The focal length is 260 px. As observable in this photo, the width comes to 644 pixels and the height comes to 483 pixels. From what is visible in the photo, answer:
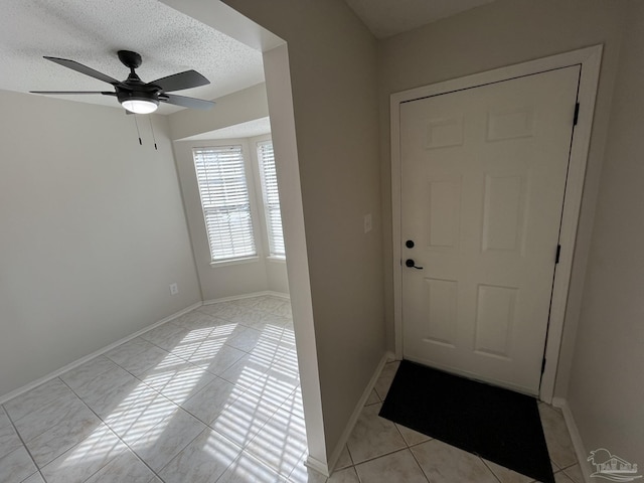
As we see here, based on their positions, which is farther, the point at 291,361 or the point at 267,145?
the point at 267,145

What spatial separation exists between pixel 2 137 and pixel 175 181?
1413 mm

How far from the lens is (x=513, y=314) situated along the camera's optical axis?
1.76m

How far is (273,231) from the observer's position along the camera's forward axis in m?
3.74

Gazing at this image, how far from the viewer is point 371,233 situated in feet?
6.14

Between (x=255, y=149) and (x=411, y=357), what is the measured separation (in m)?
3.01

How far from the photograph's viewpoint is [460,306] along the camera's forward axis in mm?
1904

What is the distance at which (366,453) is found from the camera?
60.1 inches

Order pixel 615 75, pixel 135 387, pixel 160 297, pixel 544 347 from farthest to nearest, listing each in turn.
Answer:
1. pixel 160 297
2. pixel 135 387
3. pixel 544 347
4. pixel 615 75

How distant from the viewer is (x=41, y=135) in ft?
7.59

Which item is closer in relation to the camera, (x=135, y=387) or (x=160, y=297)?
(x=135, y=387)

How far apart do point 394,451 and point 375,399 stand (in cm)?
37

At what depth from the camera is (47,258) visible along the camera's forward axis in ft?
7.78

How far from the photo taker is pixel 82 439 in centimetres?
175

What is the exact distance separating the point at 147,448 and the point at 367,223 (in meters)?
1.99

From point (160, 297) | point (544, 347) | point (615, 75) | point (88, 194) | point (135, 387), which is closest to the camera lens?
point (615, 75)

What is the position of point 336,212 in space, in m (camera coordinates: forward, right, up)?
(1.40, 0.08, 0.15)

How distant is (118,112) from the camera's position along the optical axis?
2783mm

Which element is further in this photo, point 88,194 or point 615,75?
point 88,194

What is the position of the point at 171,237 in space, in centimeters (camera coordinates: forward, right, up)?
(332, -189, 4)

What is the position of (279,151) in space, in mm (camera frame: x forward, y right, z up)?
(1114, -180, 380)

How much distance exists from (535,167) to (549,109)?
1.00 feet

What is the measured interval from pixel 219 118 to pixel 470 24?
7.65 feet
